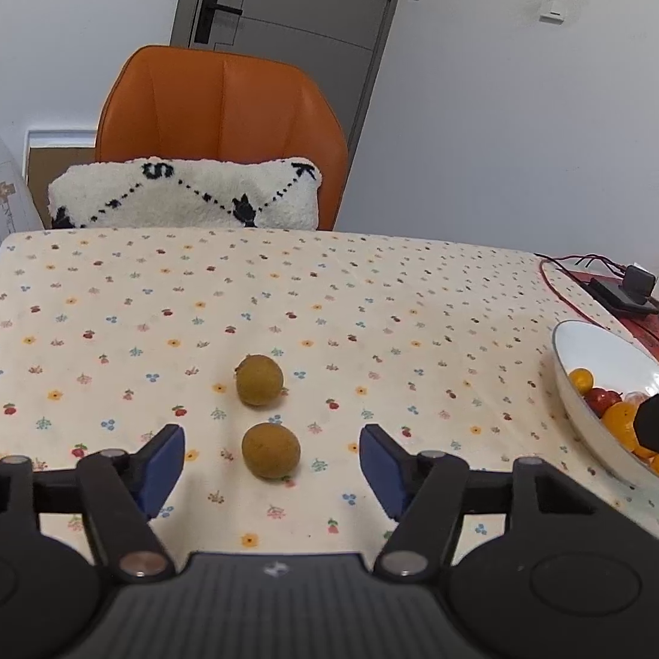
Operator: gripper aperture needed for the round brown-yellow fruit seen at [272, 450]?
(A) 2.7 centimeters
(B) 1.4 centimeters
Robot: (A) 2.7 centimeters
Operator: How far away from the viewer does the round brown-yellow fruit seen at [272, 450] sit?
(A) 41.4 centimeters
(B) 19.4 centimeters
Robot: (B) 19.4 centimeters
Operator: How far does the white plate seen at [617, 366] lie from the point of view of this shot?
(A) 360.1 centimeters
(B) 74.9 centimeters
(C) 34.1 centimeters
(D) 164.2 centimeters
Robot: (C) 34.1 centimeters
